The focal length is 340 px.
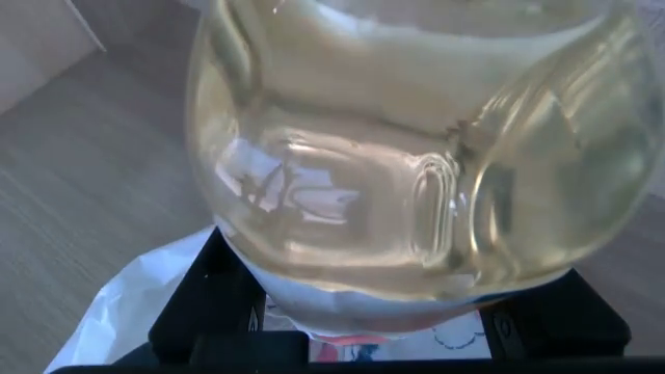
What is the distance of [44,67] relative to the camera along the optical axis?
1.468 ft

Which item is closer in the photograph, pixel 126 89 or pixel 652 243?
pixel 652 243

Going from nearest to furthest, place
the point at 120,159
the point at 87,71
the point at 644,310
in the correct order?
the point at 644,310
the point at 120,159
the point at 87,71

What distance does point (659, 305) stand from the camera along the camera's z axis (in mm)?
293

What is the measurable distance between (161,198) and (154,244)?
54 mm

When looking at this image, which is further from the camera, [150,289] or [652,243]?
[652,243]

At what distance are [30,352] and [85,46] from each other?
398mm

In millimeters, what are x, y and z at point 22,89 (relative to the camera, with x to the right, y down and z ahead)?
(-403, -121, 439)

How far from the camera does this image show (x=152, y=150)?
1.353 ft

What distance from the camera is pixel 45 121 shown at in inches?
17.64

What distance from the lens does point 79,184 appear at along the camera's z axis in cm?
39.0

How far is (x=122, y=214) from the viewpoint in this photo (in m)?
0.37

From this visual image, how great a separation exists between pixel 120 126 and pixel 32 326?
0.24 meters

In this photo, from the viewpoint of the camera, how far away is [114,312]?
0.23 metres

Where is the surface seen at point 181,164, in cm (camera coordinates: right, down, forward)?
(-17.6, -2.2, 39.9)

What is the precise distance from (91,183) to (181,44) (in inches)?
10.19

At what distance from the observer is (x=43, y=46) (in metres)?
0.44

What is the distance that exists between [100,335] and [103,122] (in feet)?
1.04

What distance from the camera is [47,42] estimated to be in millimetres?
439

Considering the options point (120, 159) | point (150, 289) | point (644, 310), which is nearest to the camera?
point (150, 289)

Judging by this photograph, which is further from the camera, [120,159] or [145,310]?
[120,159]

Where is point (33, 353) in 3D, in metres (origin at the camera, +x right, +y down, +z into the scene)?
(-0.260, 0.150, 0.294)

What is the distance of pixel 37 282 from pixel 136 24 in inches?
15.04
